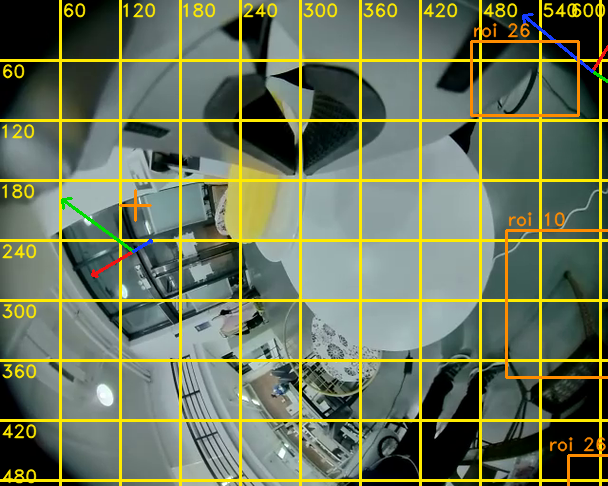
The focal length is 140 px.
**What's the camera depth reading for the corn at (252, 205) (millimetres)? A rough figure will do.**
130 millimeters

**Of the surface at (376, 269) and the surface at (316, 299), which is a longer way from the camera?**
The surface at (316, 299)

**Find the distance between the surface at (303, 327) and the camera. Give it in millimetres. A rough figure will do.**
2386 millimeters

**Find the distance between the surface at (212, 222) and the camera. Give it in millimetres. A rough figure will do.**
3209 millimeters

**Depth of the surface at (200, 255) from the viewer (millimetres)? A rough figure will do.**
3248 millimeters

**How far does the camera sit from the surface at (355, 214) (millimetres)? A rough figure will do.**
242 millimeters

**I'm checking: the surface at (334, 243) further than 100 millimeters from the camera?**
Yes

